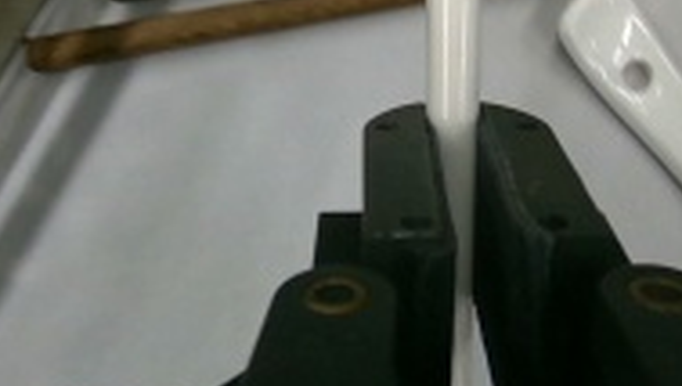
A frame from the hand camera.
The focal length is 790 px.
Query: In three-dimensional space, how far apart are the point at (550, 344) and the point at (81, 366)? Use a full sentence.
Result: The point at (81, 366) lies at a distance from the point at (550, 344) of about 11.8 centimeters.
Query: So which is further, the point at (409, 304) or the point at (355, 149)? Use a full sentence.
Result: When the point at (409, 304) and the point at (355, 149) are compared by camera distance, the farther is the point at (355, 149).
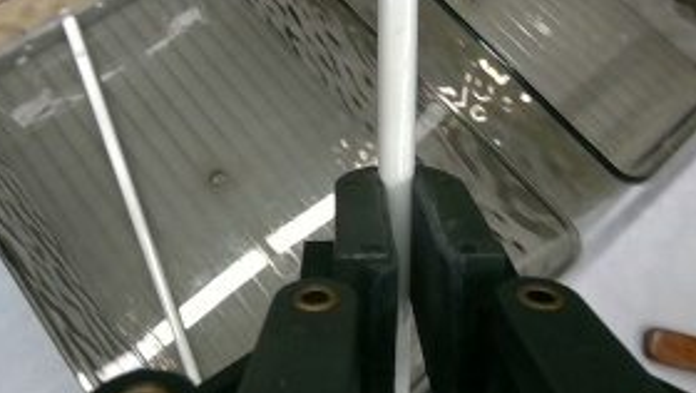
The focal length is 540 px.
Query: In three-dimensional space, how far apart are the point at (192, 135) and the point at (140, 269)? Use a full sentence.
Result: The point at (140, 269) lies at a distance from the point at (192, 135) of about 7.0 centimeters.
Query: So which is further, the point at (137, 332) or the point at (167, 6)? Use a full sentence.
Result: When the point at (137, 332) and the point at (167, 6) are compared by camera distance, the farther is the point at (167, 6).
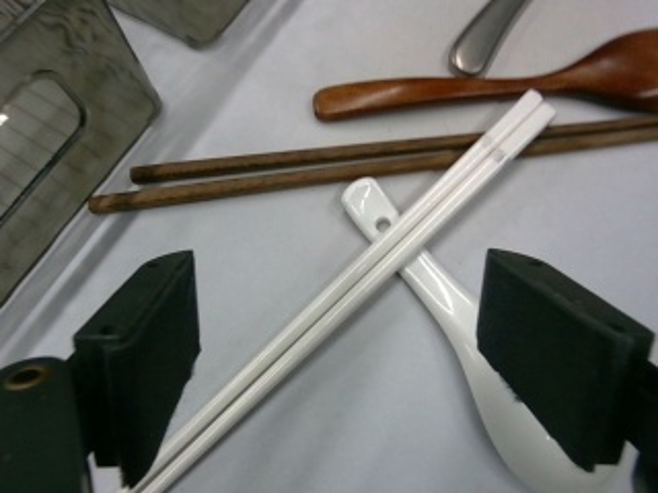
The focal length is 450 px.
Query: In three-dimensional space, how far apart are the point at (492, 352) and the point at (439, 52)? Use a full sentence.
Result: The point at (439, 52) lies at a distance from the point at (492, 352) of about 16.6 centimeters.
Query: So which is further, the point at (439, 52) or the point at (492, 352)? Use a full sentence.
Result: When the point at (439, 52) and the point at (492, 352) are compared by camera distance, the farther is the point at (439, 52).
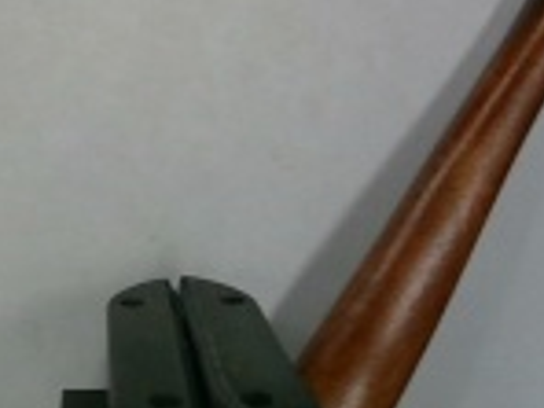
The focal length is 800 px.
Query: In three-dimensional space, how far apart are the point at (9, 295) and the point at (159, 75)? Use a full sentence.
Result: The point at (159, 75) lies at a distance from the point at (9, 295) of about 3.7 centimeters.
